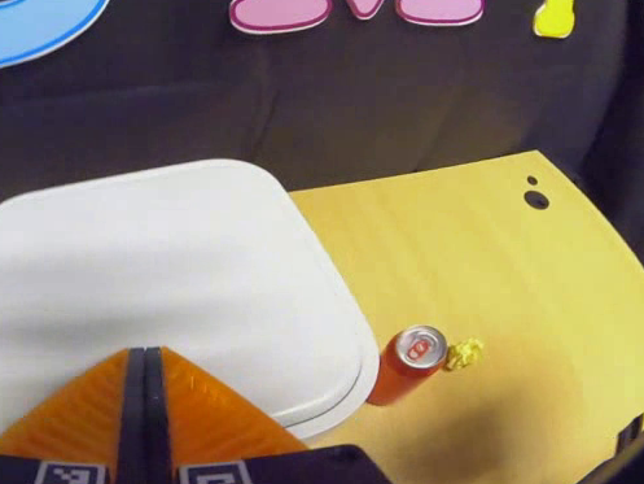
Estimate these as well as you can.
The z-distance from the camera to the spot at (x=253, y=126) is 51.7 cm.
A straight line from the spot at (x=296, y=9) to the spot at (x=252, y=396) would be 42.0 cm long.
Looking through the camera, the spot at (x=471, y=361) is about 48.5 cm away.
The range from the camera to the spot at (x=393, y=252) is 62.2 cm.
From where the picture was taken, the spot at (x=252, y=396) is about 16.2 cm away.
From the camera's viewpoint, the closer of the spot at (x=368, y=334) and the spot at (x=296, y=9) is the spot at (x=368, y=334).
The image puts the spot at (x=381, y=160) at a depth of 67.4 cm.
